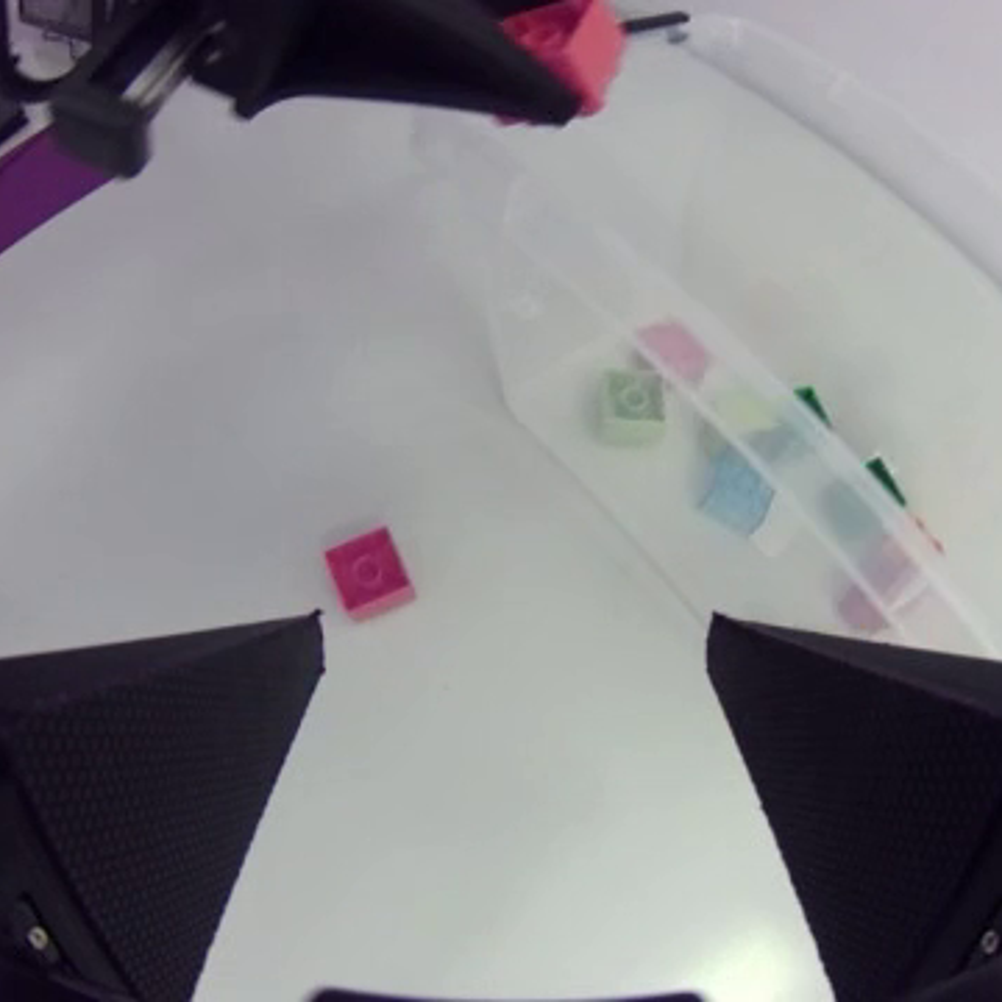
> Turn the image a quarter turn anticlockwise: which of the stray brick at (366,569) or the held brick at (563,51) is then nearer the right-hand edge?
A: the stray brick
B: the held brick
A
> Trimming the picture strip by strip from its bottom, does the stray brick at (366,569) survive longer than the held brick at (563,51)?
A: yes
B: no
B
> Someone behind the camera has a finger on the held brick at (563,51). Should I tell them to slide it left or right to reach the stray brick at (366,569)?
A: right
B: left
B
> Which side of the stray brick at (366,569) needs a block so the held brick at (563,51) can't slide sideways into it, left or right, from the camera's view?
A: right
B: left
A
